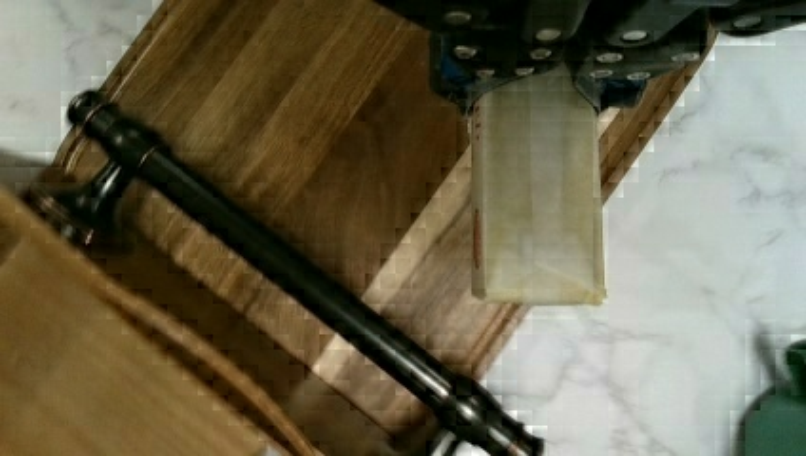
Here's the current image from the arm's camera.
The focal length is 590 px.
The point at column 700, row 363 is 0.0 centimetres above the work surface.
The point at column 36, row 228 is 11.1 centimetres above the work surface.
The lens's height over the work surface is 39.2 centimetres.
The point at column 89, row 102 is 8.3 centimetres above the work surface.
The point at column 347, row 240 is 1.7 centimetres above the work surface.
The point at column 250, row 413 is 10.6 centimetres above the work surface.
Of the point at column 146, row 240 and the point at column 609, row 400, the point at column 609, row 400 is lower.
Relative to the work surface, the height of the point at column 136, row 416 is 2.6 centimetres.
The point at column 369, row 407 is 1.5 centimetres above the work surface.
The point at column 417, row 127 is 2.0 centimetres above the work surface.
